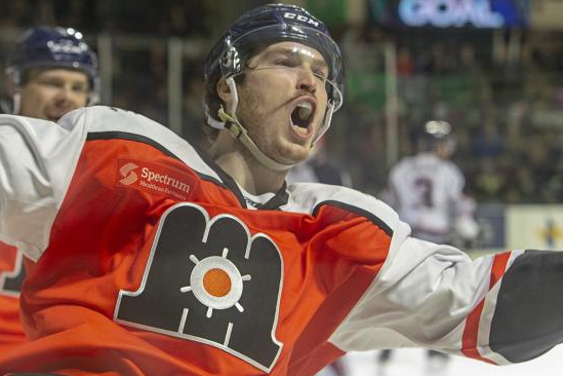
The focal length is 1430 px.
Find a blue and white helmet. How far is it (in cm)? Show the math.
Pixel: (268, 35)
Edges: (206, 105), (323, 25)
Size in pixels = sqrt((323 - 206)**2 + (105 - 25)**2) = 142 px
Physical size ~ 26.1 cm
Depth = focal length * physical size / size in pixels = 1430 * 26.1 / 142 = 262.8 cm
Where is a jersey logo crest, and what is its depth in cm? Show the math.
Pixel: (210, 285)
Edges: (151, 250), (280, 342)
Size in pixels = sqrt((280 - 151)**2 + (342 - 250)**2) = 158 px
Physical size ~ 26.8 cm
Depth = focal length * physical size / size in pixels = 1430 * 26.8 / 158 = 242.6 cm
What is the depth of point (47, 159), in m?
2.339
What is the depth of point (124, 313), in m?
2.378
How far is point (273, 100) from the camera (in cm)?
257.9
